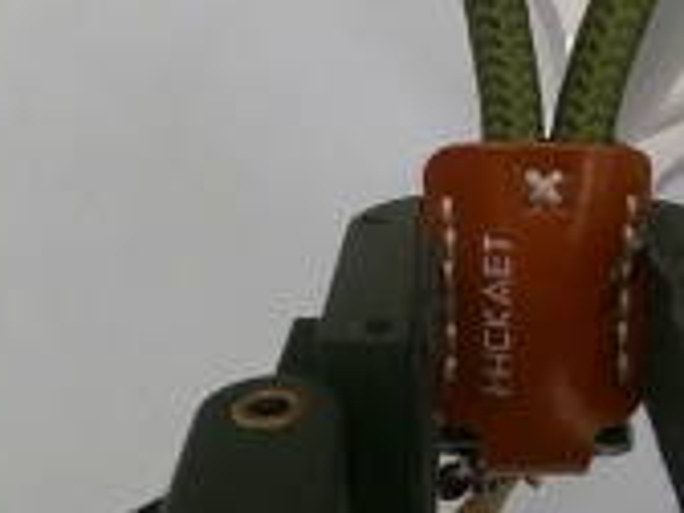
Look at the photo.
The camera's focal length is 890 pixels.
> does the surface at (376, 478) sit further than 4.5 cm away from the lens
Yep
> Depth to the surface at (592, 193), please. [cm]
9 cm
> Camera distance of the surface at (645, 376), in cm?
10 cm
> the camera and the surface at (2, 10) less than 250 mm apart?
Nope
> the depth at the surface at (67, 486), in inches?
12 in
